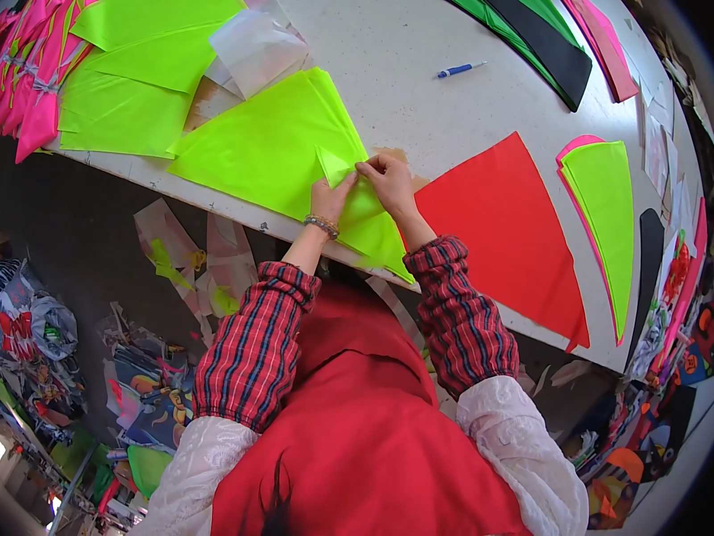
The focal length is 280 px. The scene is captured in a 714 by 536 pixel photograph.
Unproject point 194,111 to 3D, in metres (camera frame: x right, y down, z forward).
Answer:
(-0.299, -0.295, 0.390)

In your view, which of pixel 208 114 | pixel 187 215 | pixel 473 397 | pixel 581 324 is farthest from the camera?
pixel 187 215

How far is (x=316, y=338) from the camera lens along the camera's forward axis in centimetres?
47.8

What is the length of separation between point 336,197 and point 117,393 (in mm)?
2358

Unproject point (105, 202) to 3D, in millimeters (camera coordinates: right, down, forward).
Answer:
(-1408, -368, 1038)

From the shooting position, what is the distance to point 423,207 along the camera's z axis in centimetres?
50.7

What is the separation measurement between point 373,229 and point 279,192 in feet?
0.596

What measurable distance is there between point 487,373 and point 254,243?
1.155m

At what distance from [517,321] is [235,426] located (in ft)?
2.265

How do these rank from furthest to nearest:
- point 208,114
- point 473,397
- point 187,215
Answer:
point 187,215
point 208,114
point 473,397

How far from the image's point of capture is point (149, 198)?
108.2 centimetres

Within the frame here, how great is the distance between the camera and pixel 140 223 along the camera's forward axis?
1.107 meters

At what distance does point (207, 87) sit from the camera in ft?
1.228

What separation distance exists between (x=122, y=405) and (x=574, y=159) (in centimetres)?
285.2

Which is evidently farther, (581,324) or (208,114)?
(581,324)

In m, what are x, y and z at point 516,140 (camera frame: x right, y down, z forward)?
(0.353, -0.270, 0.478)

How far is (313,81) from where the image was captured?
400mm

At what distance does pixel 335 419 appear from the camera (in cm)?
21.7

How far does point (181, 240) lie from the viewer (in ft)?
3.825

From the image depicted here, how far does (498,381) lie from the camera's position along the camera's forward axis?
0.265 m

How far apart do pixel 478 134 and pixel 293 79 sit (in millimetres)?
366

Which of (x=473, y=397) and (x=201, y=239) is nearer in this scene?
(x=473, y=397)

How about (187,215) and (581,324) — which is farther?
(187,215)
